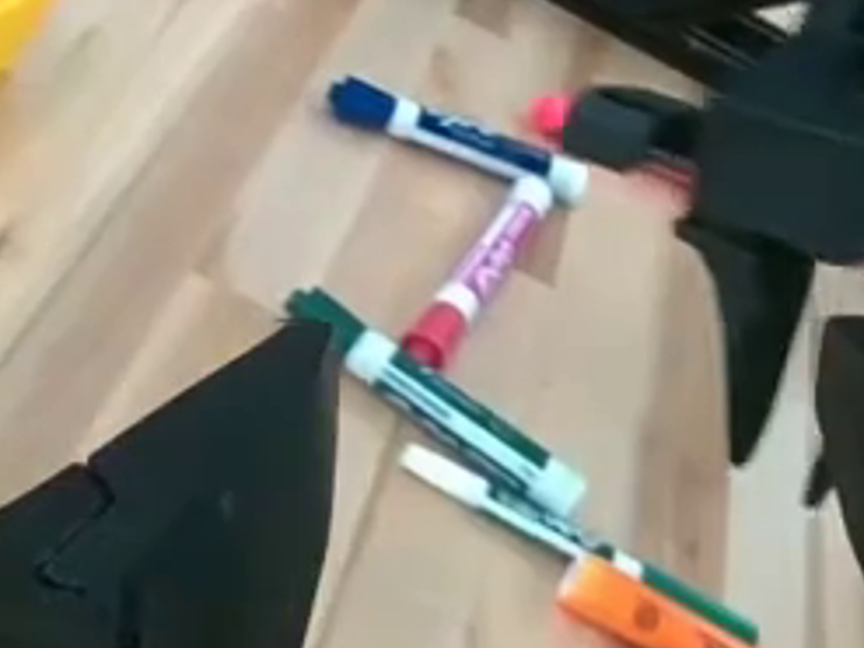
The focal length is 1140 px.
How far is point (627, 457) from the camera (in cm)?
43.0
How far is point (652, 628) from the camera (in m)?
0.367
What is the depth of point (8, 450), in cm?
32.8
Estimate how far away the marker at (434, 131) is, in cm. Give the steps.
True size ≈ 12.2 cm
Edges: (330, 92), (586, 188)
Size in pixels = √((586 - 330)² + (188 - 92)²) = 273 px
Distance from the camera = focal length · true size / size in pixels = 1140 · 12.2 / 273 = 50.9 cm
